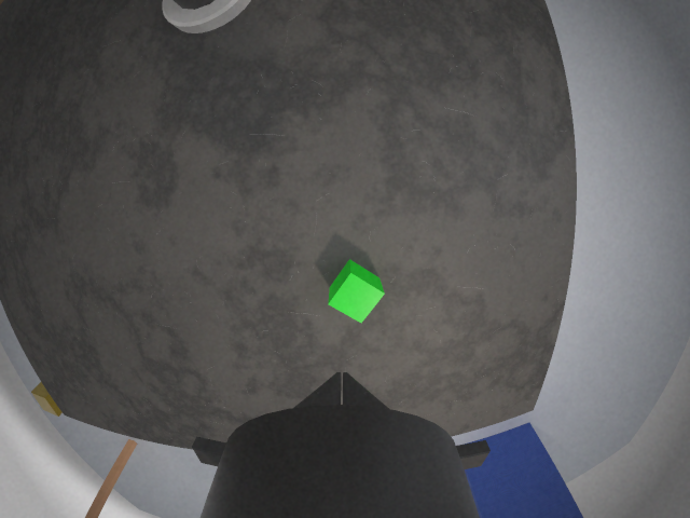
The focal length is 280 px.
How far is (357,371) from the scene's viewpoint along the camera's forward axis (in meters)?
0.284

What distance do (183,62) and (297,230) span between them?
0.192 m

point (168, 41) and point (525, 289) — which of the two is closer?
point (168, 41)

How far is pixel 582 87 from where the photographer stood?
0.888 metres

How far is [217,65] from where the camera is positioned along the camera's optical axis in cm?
18.5

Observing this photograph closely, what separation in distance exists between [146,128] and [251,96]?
0.110m

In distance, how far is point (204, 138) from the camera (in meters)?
0.206

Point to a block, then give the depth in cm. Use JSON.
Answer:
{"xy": [355, 291], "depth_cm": 21.8}

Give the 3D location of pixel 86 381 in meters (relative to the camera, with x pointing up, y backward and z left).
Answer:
(-0.211, -0.308, 0.446)

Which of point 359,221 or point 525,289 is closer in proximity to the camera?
point 359,221

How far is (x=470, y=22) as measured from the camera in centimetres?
17.2

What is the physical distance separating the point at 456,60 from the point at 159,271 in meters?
0.343

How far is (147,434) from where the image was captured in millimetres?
343

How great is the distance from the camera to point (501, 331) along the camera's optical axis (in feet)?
0.897

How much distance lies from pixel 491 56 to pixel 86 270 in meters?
0.491

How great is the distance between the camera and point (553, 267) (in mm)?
250

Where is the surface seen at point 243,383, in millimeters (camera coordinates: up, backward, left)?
(-144, -290, 118)
